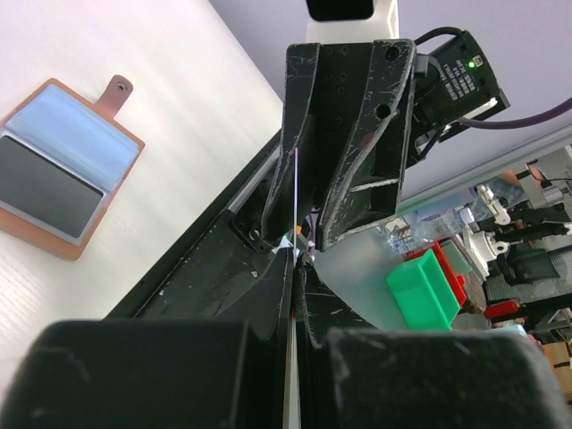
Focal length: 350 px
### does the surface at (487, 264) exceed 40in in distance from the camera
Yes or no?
Yes.

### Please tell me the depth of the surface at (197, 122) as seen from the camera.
Approx. 47.7cm.

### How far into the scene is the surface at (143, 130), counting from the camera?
Approx. 39.8cm.

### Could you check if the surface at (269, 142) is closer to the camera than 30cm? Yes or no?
No.

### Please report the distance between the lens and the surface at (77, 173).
Approx. 31.1cm.

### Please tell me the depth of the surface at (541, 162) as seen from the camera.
Approx. 82.7cm.

